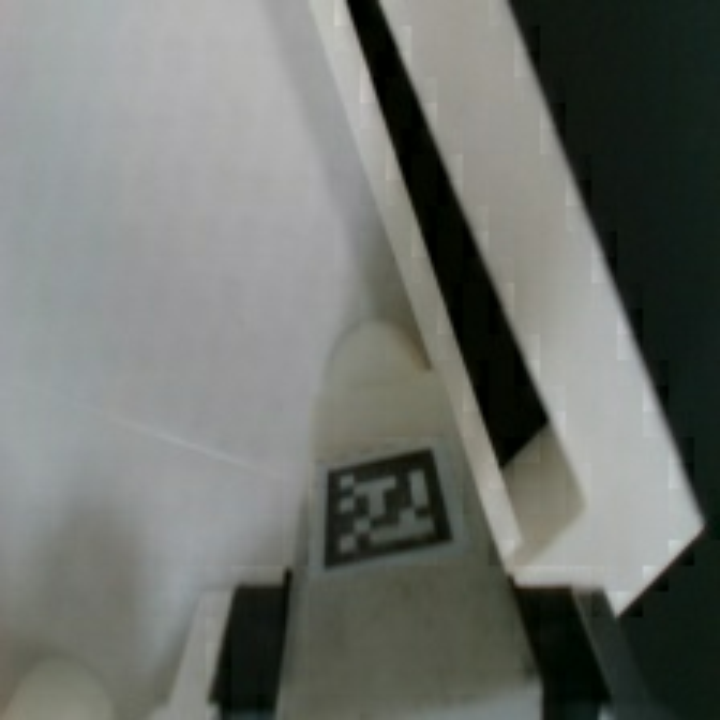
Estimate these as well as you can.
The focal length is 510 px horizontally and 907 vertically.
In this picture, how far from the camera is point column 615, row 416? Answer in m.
Around 0.116 m.

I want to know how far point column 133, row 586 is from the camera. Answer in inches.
Depth: 6.7 in.

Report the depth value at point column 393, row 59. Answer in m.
Depth: 0.126 m.

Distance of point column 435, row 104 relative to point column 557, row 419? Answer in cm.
Looks like 5.0 cm.

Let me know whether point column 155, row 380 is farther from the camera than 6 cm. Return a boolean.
True

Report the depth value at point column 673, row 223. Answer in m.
Estimated at 0.133 m.

